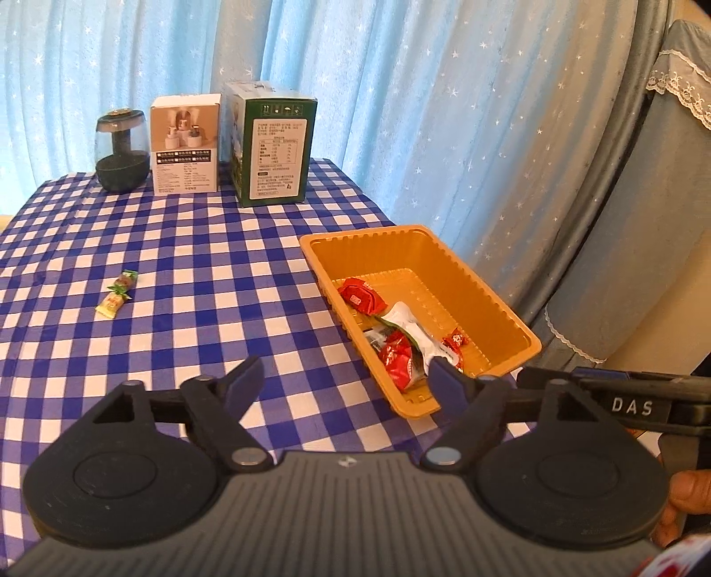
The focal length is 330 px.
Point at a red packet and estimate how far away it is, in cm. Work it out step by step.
Pixel: (356, 291)
Edge pixels: (344, 282), (381, 312)
Span in the image = sqrt((381 - 344)^2 + (312 - 282)^2) = 48 px
Physical span: about 6.3 cm
Depth = focal length * physical span / span in the image = 330 * 6.3 / 48 = 43.3 cm
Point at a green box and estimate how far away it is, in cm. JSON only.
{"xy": [270, 121], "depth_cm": 49.7}
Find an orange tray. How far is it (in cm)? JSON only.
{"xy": [405, 263], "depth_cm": 52.3}
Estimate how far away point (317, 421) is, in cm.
30.7
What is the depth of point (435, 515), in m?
0.044
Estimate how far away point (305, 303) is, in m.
0.432
